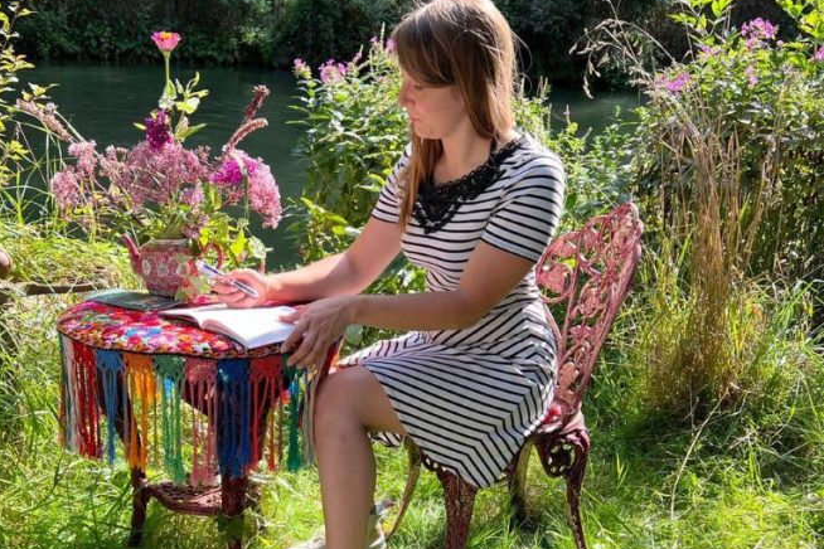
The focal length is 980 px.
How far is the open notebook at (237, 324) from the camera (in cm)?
238.7
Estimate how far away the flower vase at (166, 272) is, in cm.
256.2
